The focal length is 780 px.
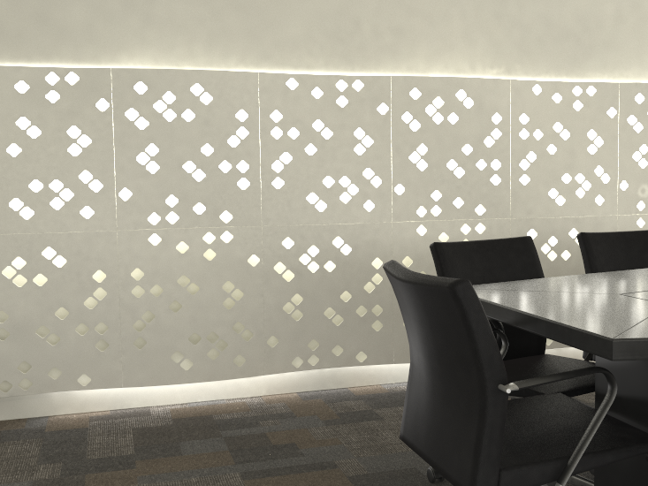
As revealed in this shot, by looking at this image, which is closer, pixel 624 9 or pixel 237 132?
pixel 237 132

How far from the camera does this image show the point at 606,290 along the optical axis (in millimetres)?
2003

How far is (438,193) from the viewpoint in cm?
364

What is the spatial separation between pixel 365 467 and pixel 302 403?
81 cm

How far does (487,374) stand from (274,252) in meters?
1.96

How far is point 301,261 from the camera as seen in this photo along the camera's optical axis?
342 cm

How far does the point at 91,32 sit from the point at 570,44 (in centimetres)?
222

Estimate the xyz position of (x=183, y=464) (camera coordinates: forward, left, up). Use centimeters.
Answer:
(266, 47, -75)

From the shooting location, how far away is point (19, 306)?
3.14 m

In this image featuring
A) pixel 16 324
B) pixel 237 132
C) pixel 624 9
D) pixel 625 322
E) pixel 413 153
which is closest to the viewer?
pixel 625 322

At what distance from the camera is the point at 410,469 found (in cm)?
256

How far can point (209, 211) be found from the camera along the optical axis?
131 inches

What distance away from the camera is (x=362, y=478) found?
250 centimetres

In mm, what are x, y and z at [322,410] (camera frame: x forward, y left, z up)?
(3245, 7, -693)

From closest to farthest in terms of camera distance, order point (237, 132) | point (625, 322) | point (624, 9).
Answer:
point (625, 322) < point (237, 132) < point (624, 9)

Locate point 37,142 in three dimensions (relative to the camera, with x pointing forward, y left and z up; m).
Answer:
(3.11, 1.12, 0.39)

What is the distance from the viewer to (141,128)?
3.27 m

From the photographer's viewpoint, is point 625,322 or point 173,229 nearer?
point 625,322

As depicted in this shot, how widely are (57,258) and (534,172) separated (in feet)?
7.13

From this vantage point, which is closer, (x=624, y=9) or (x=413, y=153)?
(x=413, y=153)

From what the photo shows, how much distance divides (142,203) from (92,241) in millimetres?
251

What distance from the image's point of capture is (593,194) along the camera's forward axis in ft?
12.4

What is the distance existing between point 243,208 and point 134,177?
1.52ft
